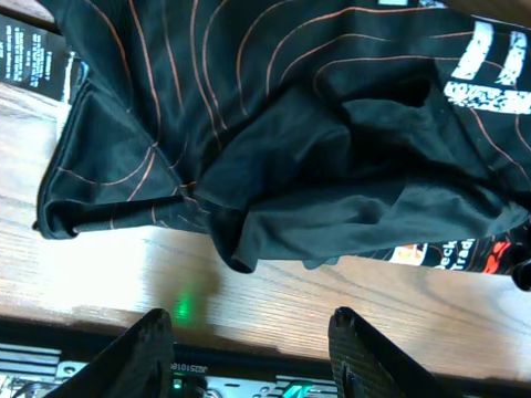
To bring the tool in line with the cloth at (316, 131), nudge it right.
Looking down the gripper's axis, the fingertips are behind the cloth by 3.4 inches.
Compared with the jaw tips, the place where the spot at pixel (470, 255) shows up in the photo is higher.
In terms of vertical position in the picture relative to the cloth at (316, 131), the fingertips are further down.
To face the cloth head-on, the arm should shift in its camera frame up.
